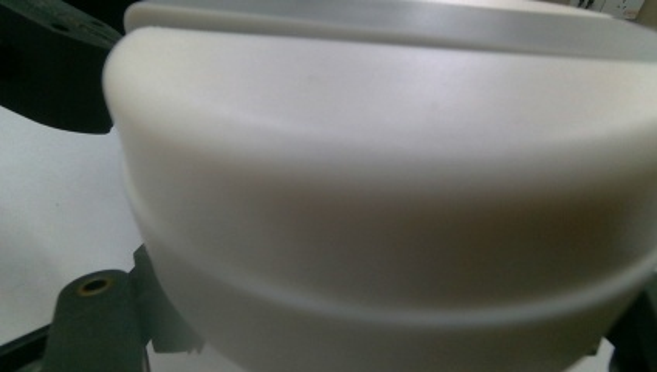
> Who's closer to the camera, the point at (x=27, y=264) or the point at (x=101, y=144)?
point at (x=27, y=264)
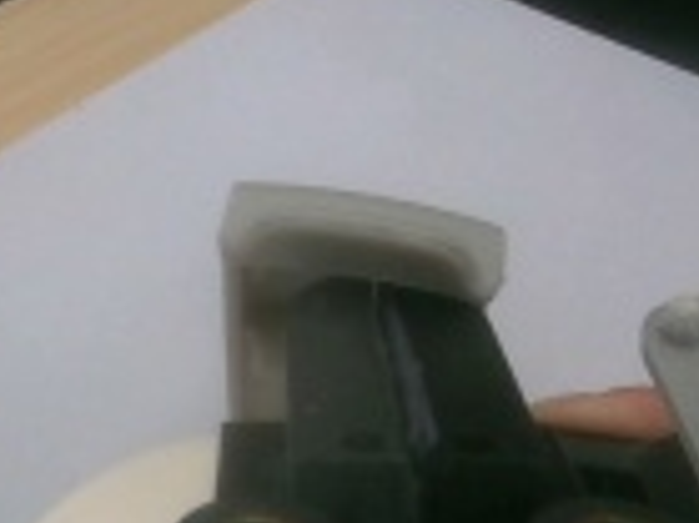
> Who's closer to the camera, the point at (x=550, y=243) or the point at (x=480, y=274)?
point at (x=480, y=274)
